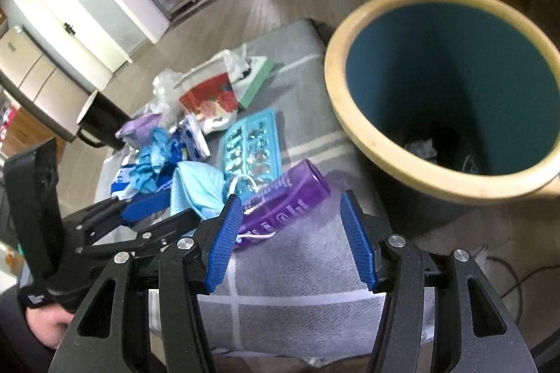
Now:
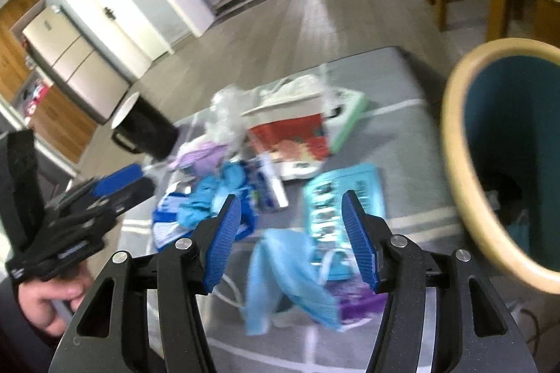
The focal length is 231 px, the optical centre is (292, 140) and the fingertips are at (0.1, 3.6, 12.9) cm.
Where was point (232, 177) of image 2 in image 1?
[159, 135]
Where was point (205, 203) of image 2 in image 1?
[146, 164]
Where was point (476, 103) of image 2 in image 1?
[374, 52]
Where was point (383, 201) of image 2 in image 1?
[282, 135]
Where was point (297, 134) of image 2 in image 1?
[210, 94]
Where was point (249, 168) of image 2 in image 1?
[180, 130]
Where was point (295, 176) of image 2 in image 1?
[213, 129]
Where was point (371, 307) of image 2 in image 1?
[268, 219]
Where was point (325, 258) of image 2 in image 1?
[232, 184]
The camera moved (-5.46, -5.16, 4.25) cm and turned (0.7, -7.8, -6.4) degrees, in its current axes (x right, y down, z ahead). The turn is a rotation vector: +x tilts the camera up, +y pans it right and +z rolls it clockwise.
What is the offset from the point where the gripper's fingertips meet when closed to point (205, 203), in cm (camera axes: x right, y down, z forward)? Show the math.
Match in image 1: (146, 164)
Lens distortion: too large to triangulate
Depth by eye ≈ 20.5 cm
Right of the camera ≈ -8.4 cm
Down from the camera ≈ 6.0 cm
From the fingertips = (right, down, depth) - fingertips = (-8.4, 6.0, 20.5) - (0.1, 3.6, 12.9) = (-8.5, 2.4, 7.6) cm
Between the fingers? no
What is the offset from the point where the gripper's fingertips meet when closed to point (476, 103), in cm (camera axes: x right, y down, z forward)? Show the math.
Match in image 1: (374, 52)
Lens distortion: too large to triangulate
Depth by eye ≈ 19.1 cm
Right of the camera ≈ 20.3 cm
Down from the camera ≈ -4.1 cm
From the fingertips = (right, down, depth) - fingertips = (20.3, -4.1, 19.1) - (0.1, 3.6, 12.9) = (20.2, -7.7, 6.2) cm
Between the fingers? no
